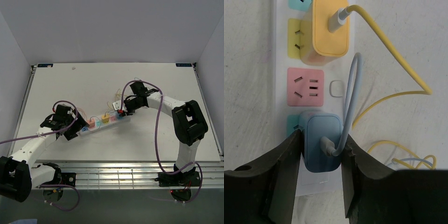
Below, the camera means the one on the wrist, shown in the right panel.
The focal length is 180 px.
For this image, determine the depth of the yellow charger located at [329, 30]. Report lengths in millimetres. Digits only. 117
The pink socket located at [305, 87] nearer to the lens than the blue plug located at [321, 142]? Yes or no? no
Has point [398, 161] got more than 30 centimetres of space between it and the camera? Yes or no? no
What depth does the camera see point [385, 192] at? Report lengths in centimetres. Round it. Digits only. 5
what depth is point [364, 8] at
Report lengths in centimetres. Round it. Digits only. 20
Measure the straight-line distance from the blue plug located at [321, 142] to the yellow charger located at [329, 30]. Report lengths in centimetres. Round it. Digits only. 7
